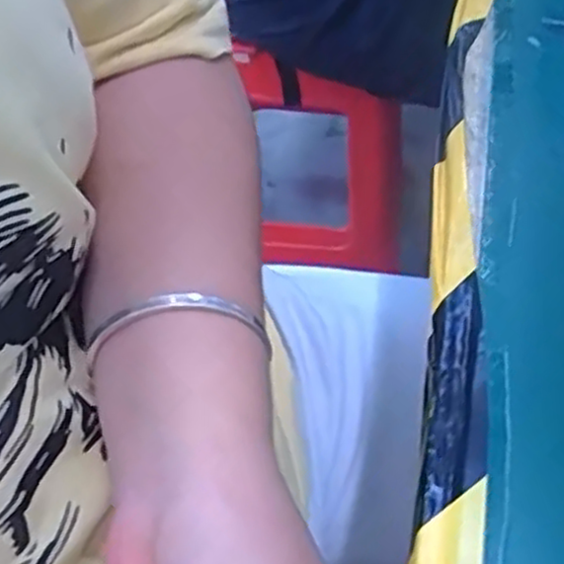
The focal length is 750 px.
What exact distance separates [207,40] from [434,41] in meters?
0.43

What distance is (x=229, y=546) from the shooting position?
7.72 inches

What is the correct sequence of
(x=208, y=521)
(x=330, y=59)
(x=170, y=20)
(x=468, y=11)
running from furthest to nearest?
(x=330, y=59) > (x=468, y=11) > (x=170, y=20) > (x=208, y=521)

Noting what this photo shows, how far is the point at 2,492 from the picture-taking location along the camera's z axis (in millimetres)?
243

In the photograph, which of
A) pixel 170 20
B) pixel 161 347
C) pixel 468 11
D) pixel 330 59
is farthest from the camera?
pixel 330 59

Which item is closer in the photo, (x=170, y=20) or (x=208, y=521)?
(x=208, y=521)

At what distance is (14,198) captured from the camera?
21.3 centimetres

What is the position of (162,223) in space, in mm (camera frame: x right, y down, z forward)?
(-42, -20, 275)

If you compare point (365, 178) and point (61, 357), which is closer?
point (61, 357)

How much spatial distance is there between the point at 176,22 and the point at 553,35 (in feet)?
0.56

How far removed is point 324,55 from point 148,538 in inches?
27.51

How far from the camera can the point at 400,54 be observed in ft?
2.36

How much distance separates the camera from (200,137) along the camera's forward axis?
0.29 meters

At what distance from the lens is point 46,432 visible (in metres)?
0.26

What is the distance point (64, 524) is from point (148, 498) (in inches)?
2.12

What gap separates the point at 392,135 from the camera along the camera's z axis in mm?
867

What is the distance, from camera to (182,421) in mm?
224

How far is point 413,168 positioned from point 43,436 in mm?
690

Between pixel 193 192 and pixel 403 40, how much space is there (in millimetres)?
490

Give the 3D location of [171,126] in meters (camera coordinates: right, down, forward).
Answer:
(-0.040, -0.057, 0.289)

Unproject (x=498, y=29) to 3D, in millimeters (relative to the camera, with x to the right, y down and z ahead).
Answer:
(99, -115, 340)

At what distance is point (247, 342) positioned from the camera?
25.5 cm

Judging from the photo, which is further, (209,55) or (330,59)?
(330,59)
